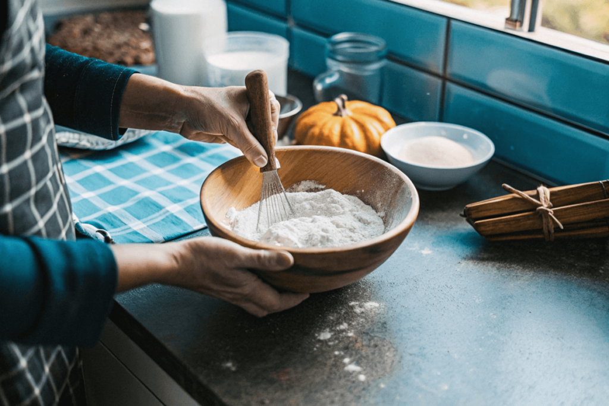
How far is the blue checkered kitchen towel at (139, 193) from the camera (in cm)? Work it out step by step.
Endpoints: (66, 182), (241, 153)
Physical size: about 32.0 cm
Apparent size = sqrt((241 - 66)^2 + (182 - 153)^2) = 177 px
Focal length: about 530 px
Distance from the camera = focal length * physical size / apparent size = 530 * 32.0 / 177 = 95.8 cm
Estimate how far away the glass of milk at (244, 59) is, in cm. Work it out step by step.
Endpoints: (204, 53), (288, 53)
Physical size: about 20.2 cm
Apparent size = 288 - 204 = 84 px
Distance from the camera = focal length * physical size / apparent size = 530 * 20.2 / 84 = 127.5 cm
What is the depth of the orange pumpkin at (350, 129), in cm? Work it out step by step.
Endpoints: (301, 114), (392, 127)
Physical size: about 18.1 cm
Apparent size = sqrt((392 - 301)^2 + (127 - 114)^2) = 92 px
Distance from the camera = focal length * physical size / apparent size = 530 * 18.1 / 92 = 104.3 cm
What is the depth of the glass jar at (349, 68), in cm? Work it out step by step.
Endpoints: (313, 82), (381, 82)
Physical size: about 15.8 cm
Apparent size = 381 - 313 = 68 px
Distance from the camera = focal length * physical size / apparent size = 530 * 15.8 / 68 = 123.1 cm
